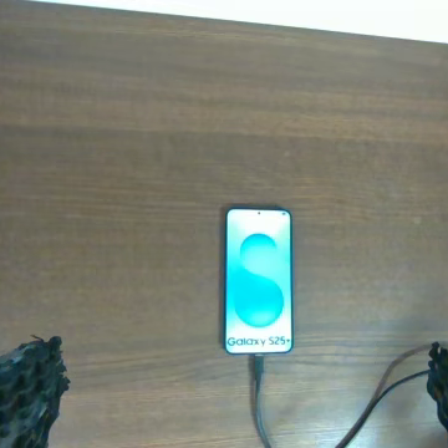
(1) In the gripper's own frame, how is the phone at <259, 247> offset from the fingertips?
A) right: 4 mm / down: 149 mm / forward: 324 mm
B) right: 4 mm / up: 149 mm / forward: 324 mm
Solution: A)
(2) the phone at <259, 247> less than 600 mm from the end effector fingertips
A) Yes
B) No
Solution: A)
